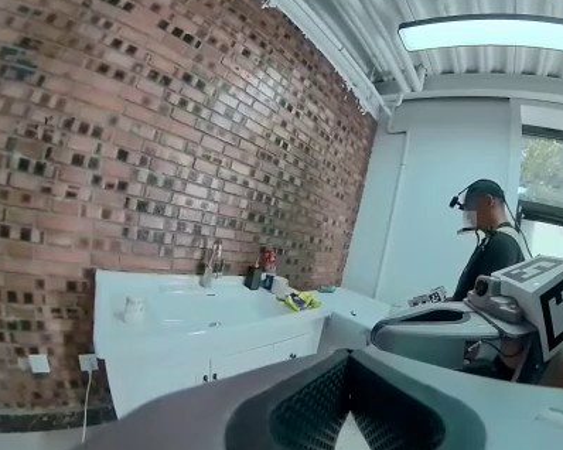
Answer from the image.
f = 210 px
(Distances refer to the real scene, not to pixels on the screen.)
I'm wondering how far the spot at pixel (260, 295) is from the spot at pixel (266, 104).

About 111 cm.

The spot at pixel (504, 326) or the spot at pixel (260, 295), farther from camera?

The spot at pixel (260, 295).

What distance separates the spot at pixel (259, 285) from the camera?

About 128 cm.

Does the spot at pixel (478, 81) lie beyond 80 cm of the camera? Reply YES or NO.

YES.

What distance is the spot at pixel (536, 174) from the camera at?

About 100 cm.

